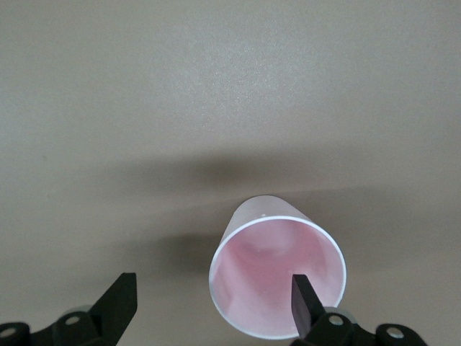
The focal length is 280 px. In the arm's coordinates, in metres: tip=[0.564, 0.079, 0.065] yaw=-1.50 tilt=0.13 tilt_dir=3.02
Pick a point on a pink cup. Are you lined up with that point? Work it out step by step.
Pink cup: at (271, 243)
Going straight down, the gripper lands at: (215, 281)
Offset right in the image ≈ 0.041 m
Offset up in the image ≈ -0.010 m, ignoring height (the point only appears above the landing spot because of the viewpoint)
Image right, in the arm's axes = (cos(yaw), sin(yaw)) = (cos(-1.50), sin(-1.50)) = (0.071, -0.997)
Image up, in the arm's axes = (-sin(yaw), cos(yaw)) = (0.997, 0.071)
Move = offset right · image right + offset up · image up = 0.041 · (0.071, -0.997) + (-0.010) · (0.997, 0.071) = (-0.007, -0.042) m
Target = tip + move = (0.564, 0.079) + (-0.007, -0.042) = (0.557, 0.037) m
Length of the move = √((-0.007)² + (-0.042)²) = 0.043 m
Lined up (within 0.02 m)? 0.043 ≥ 0.02, so no
